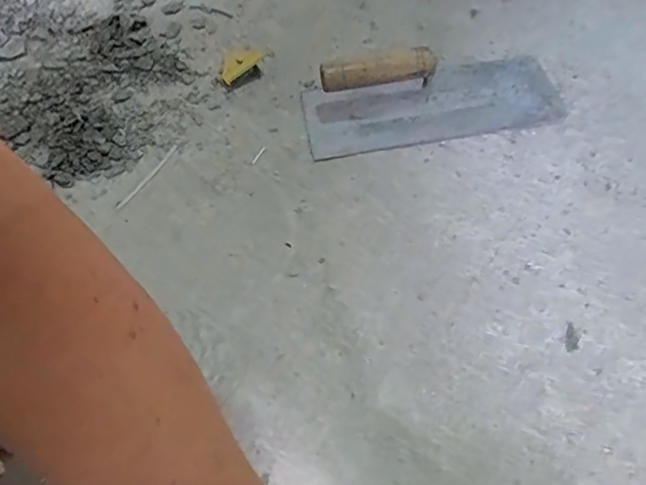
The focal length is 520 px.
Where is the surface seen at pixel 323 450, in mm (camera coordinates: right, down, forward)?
(0, 164, 415)

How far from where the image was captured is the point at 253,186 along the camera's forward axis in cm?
55.7

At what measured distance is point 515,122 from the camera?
58.6 cm

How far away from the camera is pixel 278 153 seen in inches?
22.81

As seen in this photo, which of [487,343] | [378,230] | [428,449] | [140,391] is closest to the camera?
[140,391]

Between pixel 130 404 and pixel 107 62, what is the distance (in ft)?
1.78

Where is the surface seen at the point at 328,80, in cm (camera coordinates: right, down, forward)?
(0.6, -16.5, 53.6)

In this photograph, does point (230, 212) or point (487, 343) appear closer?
point (487, 343)

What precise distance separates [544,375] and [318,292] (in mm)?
207

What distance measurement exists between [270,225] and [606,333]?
1.060ft

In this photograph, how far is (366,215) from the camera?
1.741 feet

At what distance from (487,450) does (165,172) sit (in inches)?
16.34

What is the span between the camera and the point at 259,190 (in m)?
0.56

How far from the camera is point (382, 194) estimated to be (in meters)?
0.54

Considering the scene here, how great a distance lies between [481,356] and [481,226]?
131mm

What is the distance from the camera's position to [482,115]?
1.933ft

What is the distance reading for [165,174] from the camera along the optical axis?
0.57 m

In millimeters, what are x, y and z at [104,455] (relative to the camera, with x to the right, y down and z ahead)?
(-90, 88, 217)

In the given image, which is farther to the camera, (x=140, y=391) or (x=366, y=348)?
(x=366, y=348)

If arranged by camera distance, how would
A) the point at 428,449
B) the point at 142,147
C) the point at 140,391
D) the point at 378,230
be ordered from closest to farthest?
the point at 140,391 < the point at 428,449 < the point at 378,230 < the point at 142,147

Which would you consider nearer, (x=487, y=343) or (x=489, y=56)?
(x=487, y=343)

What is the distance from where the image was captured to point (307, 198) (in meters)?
0.55

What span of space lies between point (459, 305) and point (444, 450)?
0.416ft
